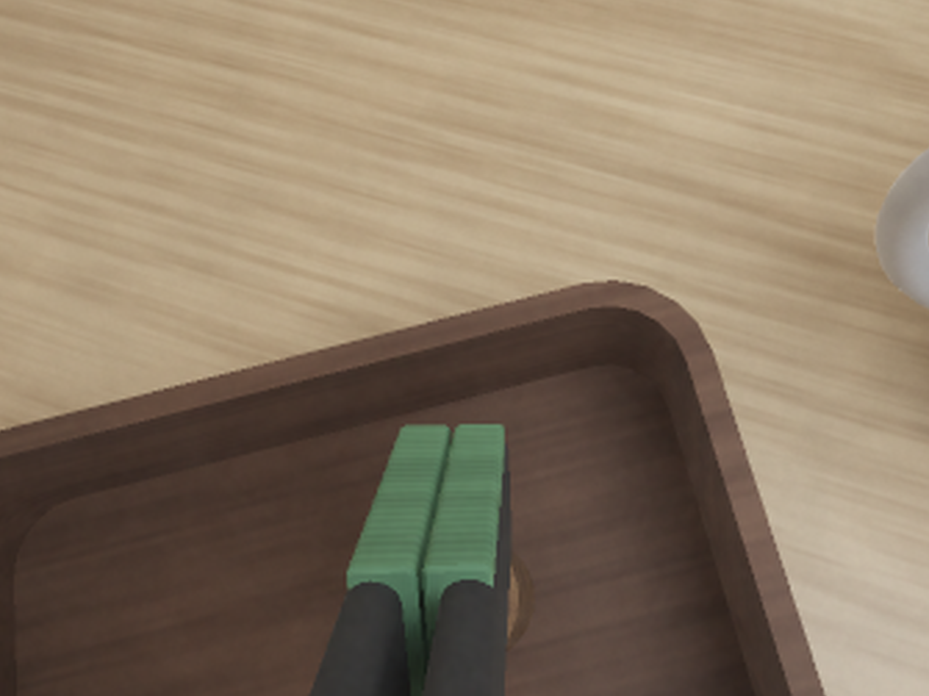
<question>left or right of the gripper, the tray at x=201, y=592?
(A) left (B) right</question>
<answer>A</answer>
<question>what's the in-plane offset to the spot at x=131, y=411 from the tool tip's line
(A) left by 66 millimetres / up by 1 millimetre (B) right by 66 millimetres / up by 1 millimetre</question>
<answer>A</answer>
<question>Measure the gap from the fingertips to the spot at x=92, y=311.
(A) 140 millimetres (B) 83 millimetres (C) 236 millimetres</question>
<answer>A</answer>
<question>Which one, up or down in the camera frame, makes the tool point straight at the tray?
(A) up (B) down</question>
<answer>B</answer>
<question>Would the gripper still be short of the tray after advancing 20 millimetres in the direction it points?
(A) No (B) Yes</question>
<answer>B</answer>
